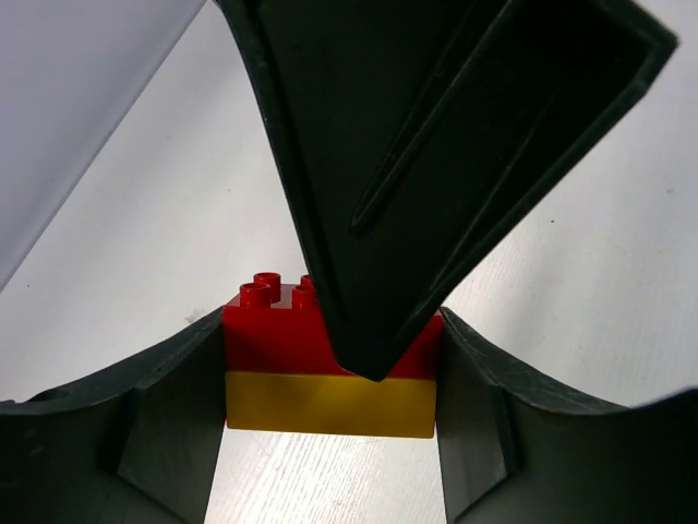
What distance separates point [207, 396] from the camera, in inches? 5 inches
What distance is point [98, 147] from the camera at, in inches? 22 inches
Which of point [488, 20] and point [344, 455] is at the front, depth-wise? point [488, 20]
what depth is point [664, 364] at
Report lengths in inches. 11 inches
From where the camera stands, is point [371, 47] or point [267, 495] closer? point [371, 47]
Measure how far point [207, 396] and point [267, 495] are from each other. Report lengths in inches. 10 inches
